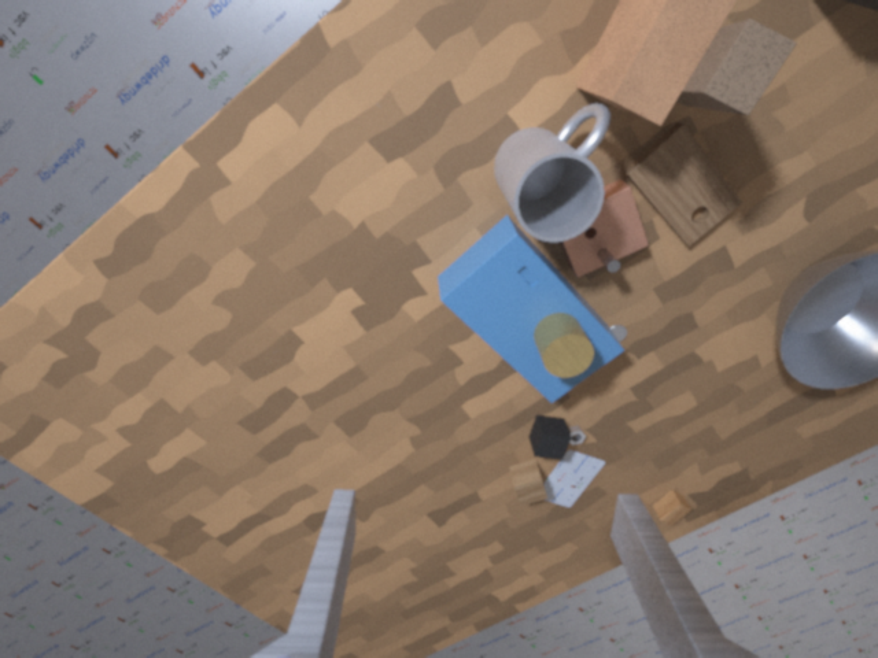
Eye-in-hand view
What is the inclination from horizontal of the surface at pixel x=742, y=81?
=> 12 degrees.
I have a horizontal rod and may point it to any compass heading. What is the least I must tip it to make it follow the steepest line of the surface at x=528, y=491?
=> 1 degree.
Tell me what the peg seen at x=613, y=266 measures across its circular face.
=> 0.4 in.
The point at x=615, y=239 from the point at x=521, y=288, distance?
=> 3.9 in.
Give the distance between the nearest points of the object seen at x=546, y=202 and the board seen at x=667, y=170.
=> 2.1 in.
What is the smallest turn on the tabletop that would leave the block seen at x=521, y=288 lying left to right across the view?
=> 47 degrees.
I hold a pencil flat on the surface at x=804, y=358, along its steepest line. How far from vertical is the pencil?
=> 31 degrees.
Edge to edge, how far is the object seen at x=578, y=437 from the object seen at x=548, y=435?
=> 0.3 in.
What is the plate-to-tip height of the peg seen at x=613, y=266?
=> 1.2 in.
